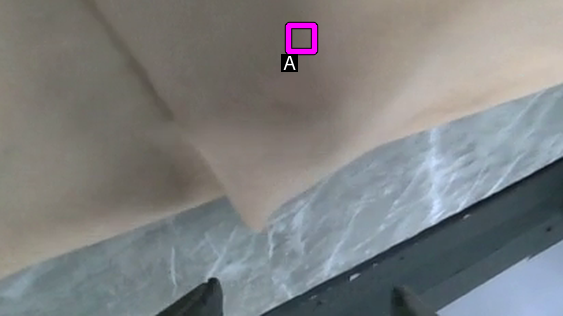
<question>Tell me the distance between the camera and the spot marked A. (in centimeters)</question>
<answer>14.8</answer>
